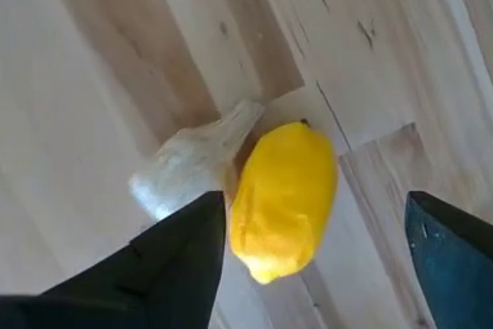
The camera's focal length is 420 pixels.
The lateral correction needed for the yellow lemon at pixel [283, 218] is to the left.
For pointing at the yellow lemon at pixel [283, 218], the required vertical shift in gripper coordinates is down.
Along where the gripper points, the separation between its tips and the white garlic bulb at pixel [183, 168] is 63 millimeters.
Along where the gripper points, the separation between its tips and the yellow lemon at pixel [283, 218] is 51 millimeters.
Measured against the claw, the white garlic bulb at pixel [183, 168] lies left.
